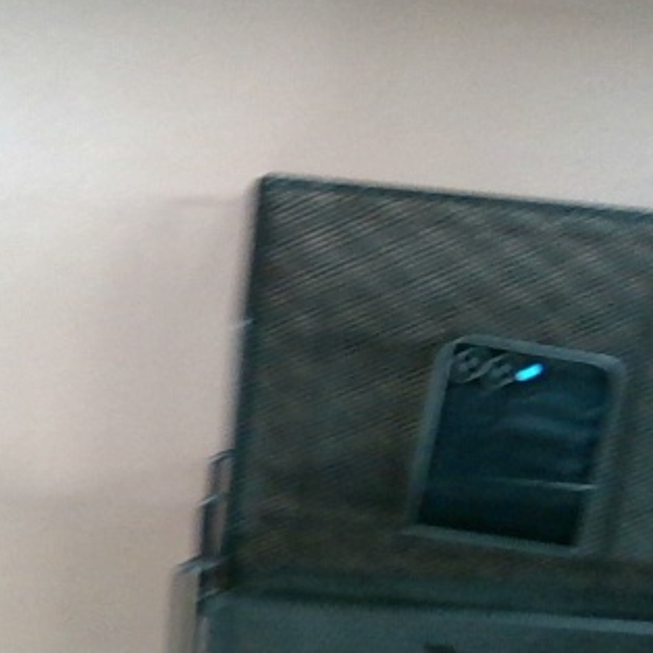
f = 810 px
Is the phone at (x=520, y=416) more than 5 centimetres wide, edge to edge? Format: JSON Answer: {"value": true}
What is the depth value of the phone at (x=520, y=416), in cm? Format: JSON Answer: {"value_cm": 32.3}
